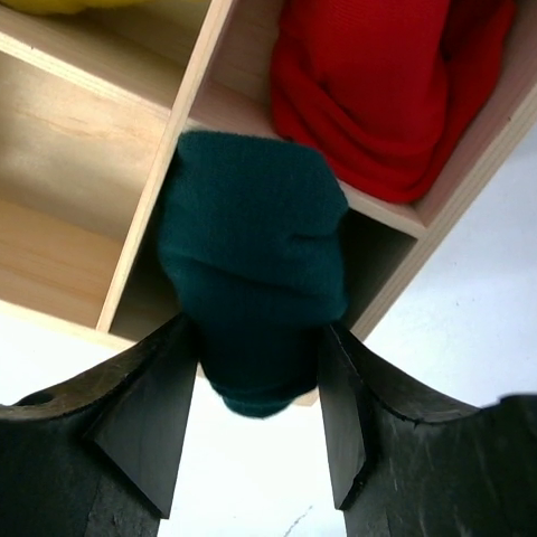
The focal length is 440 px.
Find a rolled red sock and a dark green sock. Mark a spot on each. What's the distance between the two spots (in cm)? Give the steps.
Rolled red sock: pixel (380, 90), depth ≈ 10.8 cm
Dark green sock: pixel (252, 246), depth ≈ 11.6 cm
Gap in the image plane ≈ 5.0 cm
Depth gap = 11.6 - 10.8 = 0.8 cm
Distance = sqrt(gap in the image plane^2 + depth gap^2) = sqrt(5.0^2 + 0.8^2) = 5.1 cm
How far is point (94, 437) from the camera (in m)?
0.065
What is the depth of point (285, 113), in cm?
12.2
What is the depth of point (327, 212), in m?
0.114
